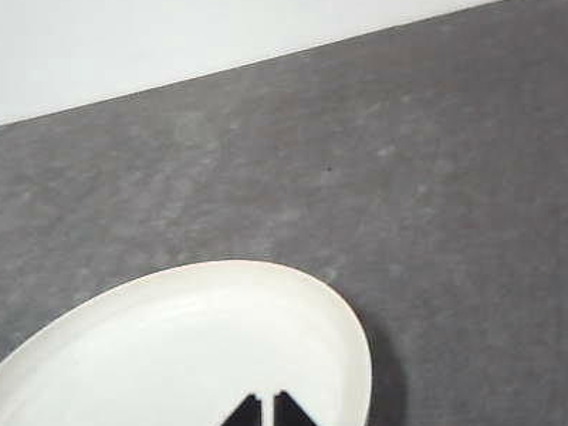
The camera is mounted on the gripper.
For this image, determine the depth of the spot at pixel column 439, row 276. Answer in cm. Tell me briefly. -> It's 32.4 centimetres away.
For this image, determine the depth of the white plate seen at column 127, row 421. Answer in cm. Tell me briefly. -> It's 29.0 centimetres away.
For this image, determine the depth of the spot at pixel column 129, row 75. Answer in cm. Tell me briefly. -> It's 74.0 centimetres away.
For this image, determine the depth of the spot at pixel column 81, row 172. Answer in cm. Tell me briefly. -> It's 59.2 centimetres away.
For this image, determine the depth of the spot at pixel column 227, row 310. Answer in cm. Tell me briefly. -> It's 33.3 centimetres away.
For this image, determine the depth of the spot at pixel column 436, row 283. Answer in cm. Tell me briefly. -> It's 32.0 centimetres away.
